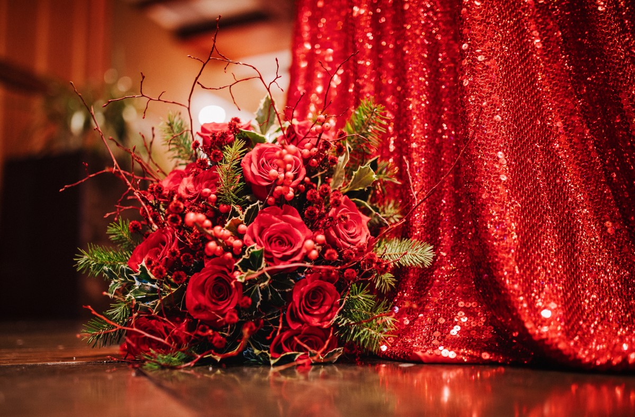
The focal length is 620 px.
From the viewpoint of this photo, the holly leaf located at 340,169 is 0.671 metres away.
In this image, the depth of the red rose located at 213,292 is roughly 0.599 metres.
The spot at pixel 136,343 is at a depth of 0.658 metres.
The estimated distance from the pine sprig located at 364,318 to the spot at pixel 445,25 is 0.366 metres.
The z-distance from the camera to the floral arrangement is 0.594 metres.
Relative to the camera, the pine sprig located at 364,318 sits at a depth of 0.642 metres.
